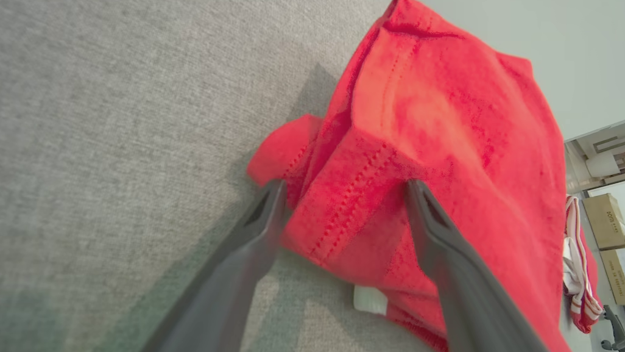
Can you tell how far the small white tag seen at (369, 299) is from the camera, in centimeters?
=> about 12.8 cm
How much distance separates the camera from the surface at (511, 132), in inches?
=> about 5.3 in
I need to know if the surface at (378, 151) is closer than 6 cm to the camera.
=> no
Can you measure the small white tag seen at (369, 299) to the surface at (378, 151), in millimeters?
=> about 66 mm
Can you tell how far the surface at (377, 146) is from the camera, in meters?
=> about 0.105 m
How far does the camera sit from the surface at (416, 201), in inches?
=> about 3.7 in
